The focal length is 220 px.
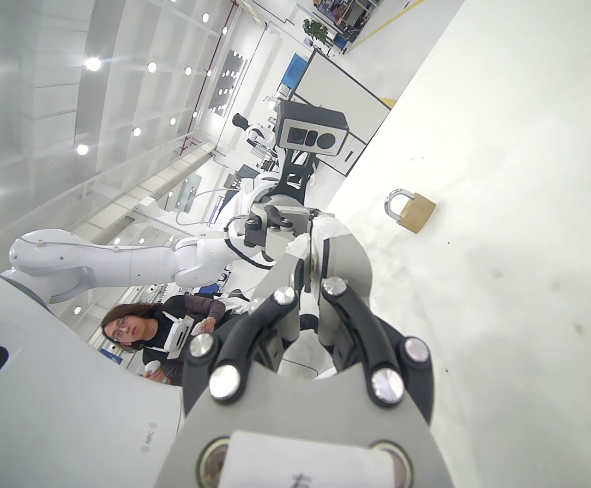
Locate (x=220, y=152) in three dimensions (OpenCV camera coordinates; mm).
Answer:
(-1995, -1996, 5566)

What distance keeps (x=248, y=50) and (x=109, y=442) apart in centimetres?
671.2

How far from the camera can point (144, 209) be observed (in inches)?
169.57

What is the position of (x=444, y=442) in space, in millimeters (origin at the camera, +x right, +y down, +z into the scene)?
(113, 166, 158)

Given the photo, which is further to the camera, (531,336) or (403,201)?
(403,201)

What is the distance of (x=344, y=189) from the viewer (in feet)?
1.791

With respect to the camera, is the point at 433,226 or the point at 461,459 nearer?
the point at 461,459

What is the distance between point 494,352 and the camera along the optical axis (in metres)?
0.158

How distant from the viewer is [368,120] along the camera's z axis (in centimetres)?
176.9

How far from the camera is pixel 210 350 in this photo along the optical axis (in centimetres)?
6.9

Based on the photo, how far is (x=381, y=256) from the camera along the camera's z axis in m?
0.322

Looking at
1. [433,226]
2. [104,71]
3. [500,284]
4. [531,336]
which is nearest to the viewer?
[531,336]

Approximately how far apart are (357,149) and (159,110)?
4367 mm

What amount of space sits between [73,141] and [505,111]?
14.707 feet

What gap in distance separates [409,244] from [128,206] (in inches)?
210.30

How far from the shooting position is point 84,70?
98.46 inches

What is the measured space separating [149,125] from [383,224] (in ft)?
17.415

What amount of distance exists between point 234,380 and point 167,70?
5388 millimetres

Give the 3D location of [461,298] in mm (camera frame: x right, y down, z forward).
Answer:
(147, 62, 198)

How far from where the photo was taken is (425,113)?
367 mm

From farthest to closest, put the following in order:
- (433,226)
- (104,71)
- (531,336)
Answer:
(104,71) → (433,226) → (531,336)

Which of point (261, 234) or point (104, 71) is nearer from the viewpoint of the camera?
point (261, 234)

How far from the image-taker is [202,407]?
0.180 feet
